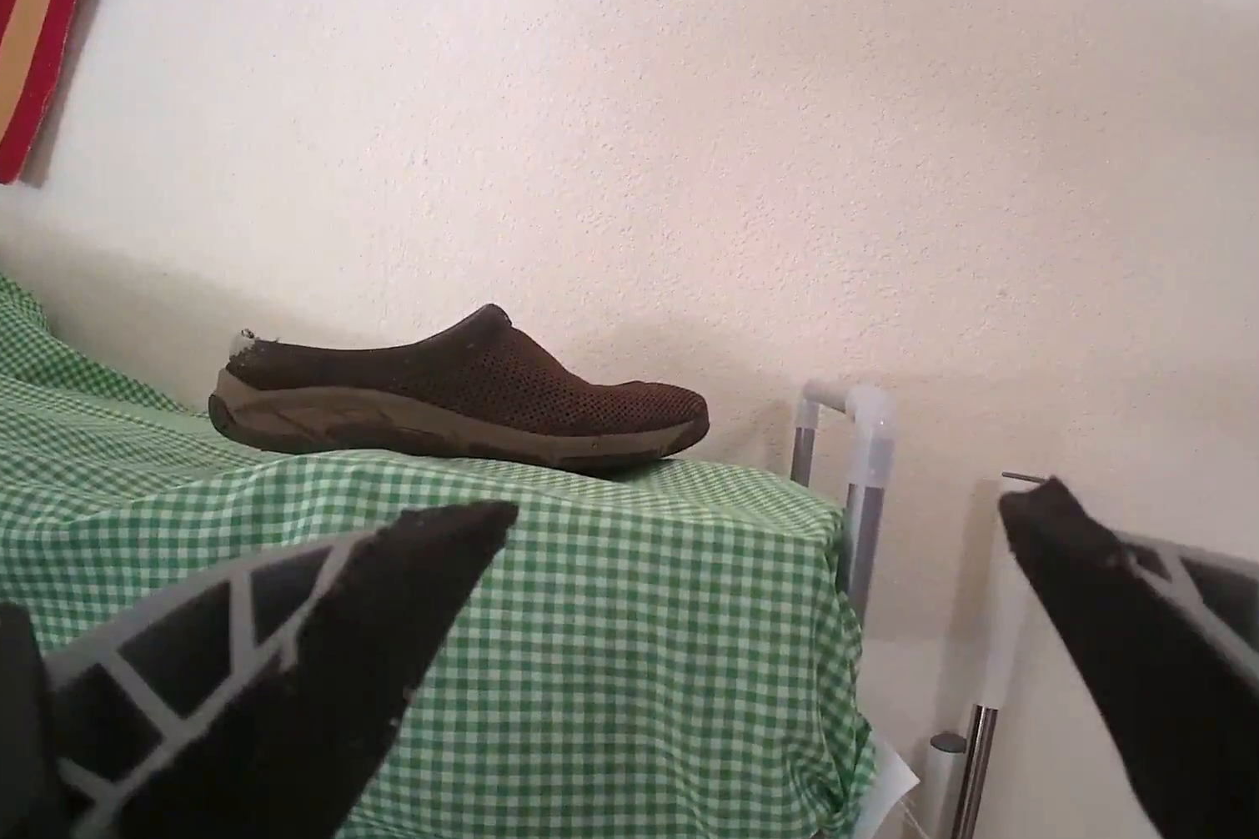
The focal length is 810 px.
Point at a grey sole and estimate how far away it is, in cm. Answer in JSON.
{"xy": [299, 417], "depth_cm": 36.4}
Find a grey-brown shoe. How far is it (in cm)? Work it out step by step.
Pixel: (469, 389)
Edge pixels: (225, 367), (703, 399)
Apparent span = √((703 - 225)² + (399 - 367)²) = 479 px
True span ≈ 25.0 cm
Depth = focal length · true span / apparent span = 810 · 25.0 / 479 = 42.3 cm
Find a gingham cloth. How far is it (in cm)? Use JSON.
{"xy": [633, 721], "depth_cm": 25.0}
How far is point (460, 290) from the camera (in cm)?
59.9
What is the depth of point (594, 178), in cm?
61.0
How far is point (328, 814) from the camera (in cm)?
7.1
